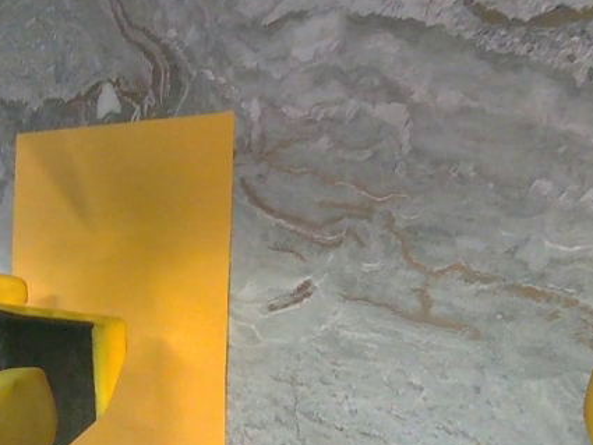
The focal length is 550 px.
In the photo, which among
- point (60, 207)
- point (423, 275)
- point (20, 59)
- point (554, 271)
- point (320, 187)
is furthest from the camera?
point (20, 59)

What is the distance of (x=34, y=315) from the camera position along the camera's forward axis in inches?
7.35

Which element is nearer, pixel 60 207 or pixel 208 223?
pixel 208 223

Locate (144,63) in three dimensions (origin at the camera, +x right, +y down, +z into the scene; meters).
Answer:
(-0.071, -0.075, 0.253)

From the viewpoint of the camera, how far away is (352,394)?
18.1 centimetres

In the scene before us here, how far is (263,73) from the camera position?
204mm

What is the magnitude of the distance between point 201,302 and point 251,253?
3.6 cm

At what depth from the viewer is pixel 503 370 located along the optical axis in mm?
149

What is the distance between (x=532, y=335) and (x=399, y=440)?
0.06 metres

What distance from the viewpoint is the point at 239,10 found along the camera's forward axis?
211 mm

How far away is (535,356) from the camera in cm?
14.3

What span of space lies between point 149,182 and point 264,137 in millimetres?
74

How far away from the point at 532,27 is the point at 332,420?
0.14 m

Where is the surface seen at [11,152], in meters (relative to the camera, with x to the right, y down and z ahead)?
(-0.179, -0.044, 0.345)

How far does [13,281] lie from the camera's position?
293 millimetres

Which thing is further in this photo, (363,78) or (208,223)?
(208,223)

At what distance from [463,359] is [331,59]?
0.10 metres

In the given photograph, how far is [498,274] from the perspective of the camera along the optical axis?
14.8 centimetres

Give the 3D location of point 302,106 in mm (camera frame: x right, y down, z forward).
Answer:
(2, -41, 192)

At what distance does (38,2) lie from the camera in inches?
12.69

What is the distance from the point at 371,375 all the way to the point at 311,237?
5.0 cm

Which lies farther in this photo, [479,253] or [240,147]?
[240,147]

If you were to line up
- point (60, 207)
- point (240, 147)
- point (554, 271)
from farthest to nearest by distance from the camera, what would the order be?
1. point (60, 207)
2. point (240, 147)
3. point (554, 271)
